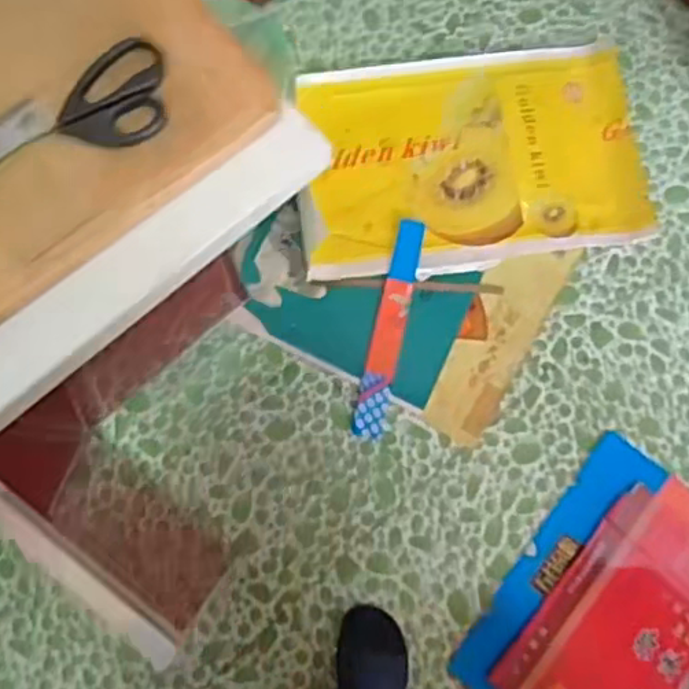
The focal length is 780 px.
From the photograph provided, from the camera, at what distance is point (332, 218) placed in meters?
1.337

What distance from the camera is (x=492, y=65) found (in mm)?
1383

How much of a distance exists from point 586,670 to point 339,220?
31.86 inches

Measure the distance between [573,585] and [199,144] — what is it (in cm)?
104.2

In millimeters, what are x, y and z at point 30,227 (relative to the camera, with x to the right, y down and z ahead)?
(-241, -91, 578)

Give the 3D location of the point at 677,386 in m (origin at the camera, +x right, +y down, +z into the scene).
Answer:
(0.573, 0.061, 1.409)

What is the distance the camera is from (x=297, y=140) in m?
0.630

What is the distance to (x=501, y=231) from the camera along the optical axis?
1413mm

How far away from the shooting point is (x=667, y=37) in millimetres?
1449

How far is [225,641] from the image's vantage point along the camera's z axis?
130.1 cm

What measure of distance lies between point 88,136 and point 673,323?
1149 mm

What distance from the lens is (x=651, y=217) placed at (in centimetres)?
141.9

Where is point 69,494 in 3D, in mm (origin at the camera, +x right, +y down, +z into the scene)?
(-445, 234, 1281)

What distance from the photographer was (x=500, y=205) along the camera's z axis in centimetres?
141.4

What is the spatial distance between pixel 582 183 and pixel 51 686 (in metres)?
1.214

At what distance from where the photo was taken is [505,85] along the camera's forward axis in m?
1.396

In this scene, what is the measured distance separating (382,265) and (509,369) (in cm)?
28.3

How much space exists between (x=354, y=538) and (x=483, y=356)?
0.375m
